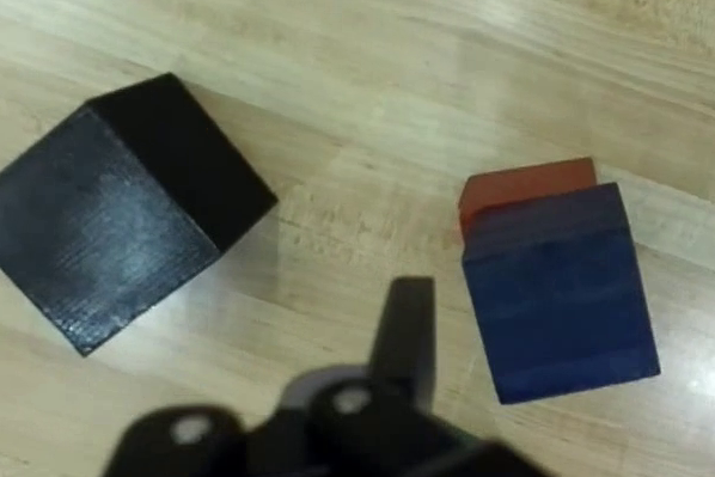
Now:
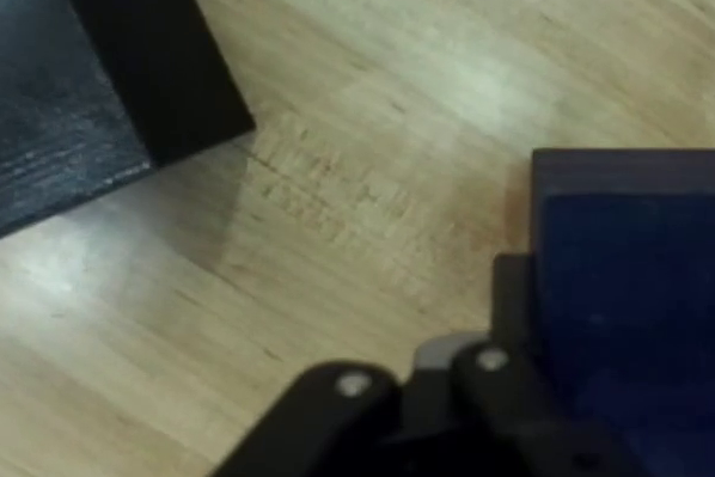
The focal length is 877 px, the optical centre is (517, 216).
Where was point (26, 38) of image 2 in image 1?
[127, 198]
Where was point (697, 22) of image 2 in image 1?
[556, 63]
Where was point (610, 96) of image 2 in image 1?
[510, 126]
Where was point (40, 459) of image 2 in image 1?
hidden
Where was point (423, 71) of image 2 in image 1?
[380, 138]
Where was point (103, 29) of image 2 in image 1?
[169, 179]
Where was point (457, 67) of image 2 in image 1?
[402, 130]
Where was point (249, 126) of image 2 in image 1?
[274, 201]
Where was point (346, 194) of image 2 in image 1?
[350, 231]
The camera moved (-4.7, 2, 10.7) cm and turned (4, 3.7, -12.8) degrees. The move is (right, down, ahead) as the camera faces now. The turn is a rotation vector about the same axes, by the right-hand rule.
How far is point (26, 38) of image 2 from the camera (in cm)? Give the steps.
Match in image 1: (127, 198)
Lens distortion: small
Corrected for the turn = (127, 198) rotated by (-4, -3.7, 12.8) degrees = (66, 164)
Parallax in y = 164 - 38 = 126 px
Pixels from centre = 164 - 216 = -52 px
Depth = (focal length · move down - pixels from centre · move ahead) / parallax = (877 · 2 - (-52) · 10.7) / 126 = (1754 - (-556.4)) / 126 = 2310.4 / 126 = 18.3 cm
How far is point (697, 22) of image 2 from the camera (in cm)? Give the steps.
Match in image 1: (556, 63)
Lens distortion: small
Corrected for the turn = (556, 63) rotated by (-4, -3.7, 12.8) degrees = (525, 131)
Parallax in x = 525 - 697 = -172 px
Pixels from centre = 525 - 517 = 8 px
Depth = (focal length · move right - pixels from centre · move ahead) / parallax = (877 · (-4.7) - 8 · 10.7) / (-172) = (-4121.9 - 85.6) / (-172) = -4207.5 / (-172) = 24.5 cm
